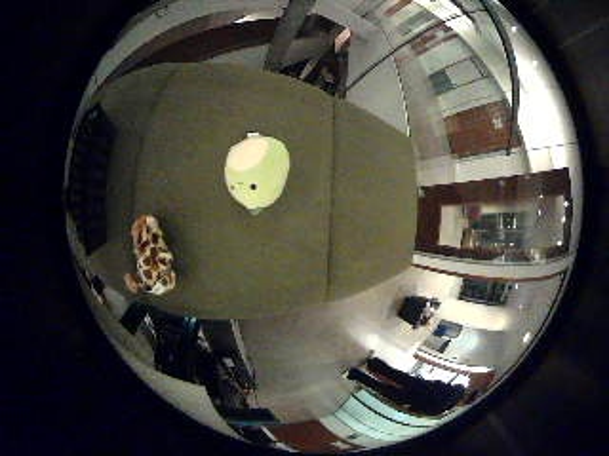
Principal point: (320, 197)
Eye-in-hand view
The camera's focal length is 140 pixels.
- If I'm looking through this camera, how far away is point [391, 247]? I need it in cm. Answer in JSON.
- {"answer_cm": 55.6}
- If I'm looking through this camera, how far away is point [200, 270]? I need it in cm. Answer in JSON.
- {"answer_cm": 24.0}
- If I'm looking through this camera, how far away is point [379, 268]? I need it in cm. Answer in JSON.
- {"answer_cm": 51.8}
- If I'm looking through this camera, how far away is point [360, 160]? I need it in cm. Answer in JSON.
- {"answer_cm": 49.5}
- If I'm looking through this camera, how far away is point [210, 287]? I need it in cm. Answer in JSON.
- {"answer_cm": 24.4}
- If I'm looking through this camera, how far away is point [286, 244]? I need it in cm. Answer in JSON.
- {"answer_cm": 34.9}
